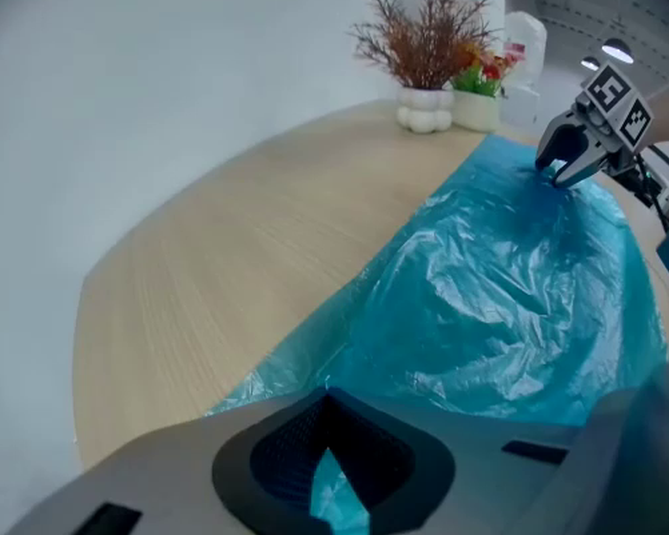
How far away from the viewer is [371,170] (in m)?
0.266

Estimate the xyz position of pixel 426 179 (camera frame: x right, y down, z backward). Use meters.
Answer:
(0.118, -0.115, -0.240)

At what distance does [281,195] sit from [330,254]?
0.426 ft

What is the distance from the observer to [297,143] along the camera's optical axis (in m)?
0.379

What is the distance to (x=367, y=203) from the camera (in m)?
0.219

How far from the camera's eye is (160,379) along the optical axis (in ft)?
0.395

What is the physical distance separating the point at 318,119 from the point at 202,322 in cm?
56.6

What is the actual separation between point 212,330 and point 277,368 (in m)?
0.066

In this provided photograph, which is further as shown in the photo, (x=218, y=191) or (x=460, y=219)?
(x=218, y=191)

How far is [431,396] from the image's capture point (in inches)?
4.40

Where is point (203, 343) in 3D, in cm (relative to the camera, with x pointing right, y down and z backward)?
(-10.7, 6.1, -13.9)

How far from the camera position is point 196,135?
1.137 ft

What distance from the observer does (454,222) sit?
0.168 m

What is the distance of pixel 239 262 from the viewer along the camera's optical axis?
0.621 feet

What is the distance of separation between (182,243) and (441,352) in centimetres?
30.7

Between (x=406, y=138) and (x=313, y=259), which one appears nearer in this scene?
(x=313, y=259)

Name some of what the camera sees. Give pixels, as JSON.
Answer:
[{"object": "film", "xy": [341, 508]}, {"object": "bag", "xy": [504, 296]}]
